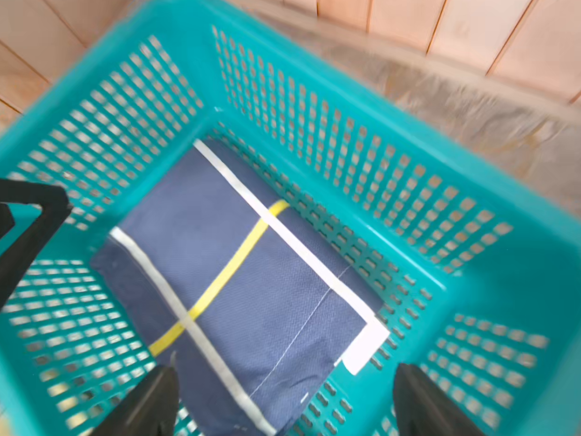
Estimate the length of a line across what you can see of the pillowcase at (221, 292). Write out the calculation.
Actual span ≈ 21.5 cm
Opposite edges: (139, 203), (314, 393)
Apparent span = √((314 - 139)² + (393 - 203)²) = 258 px
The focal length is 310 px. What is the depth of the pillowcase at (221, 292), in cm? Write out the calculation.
Depth = focal length · actual span / apparent span = 310 · 21.5 / 258 = 25.8 cm
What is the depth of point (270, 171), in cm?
30.0
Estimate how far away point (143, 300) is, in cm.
26.7
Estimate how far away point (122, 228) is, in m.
0.291
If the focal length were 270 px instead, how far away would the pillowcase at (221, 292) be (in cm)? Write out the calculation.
Depth = focal length · actual span / apparent span = 270 · 21.5 / 258 = 22.5 cm
